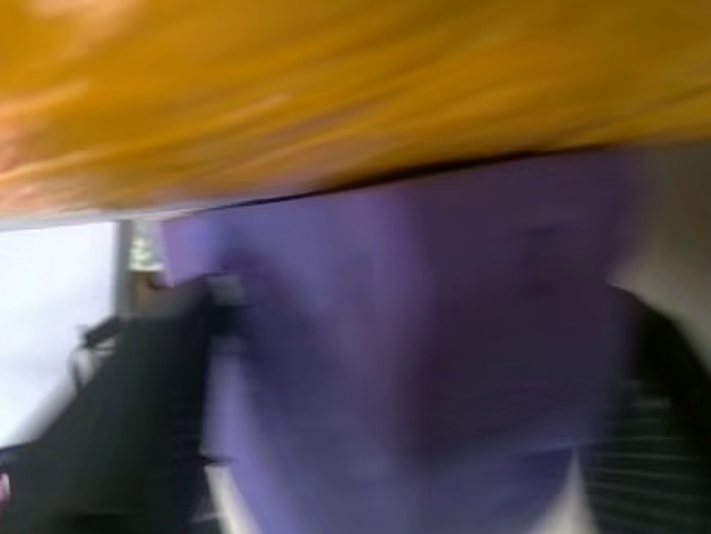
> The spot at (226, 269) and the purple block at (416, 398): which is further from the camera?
The spot at (226, 269)
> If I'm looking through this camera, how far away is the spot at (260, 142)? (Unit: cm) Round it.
6 cm
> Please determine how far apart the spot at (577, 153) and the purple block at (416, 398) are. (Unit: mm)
27 mm
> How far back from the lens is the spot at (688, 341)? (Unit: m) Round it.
0.08 m
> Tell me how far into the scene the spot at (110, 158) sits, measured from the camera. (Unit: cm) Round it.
6 cm
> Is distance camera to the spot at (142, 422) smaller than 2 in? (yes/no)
No
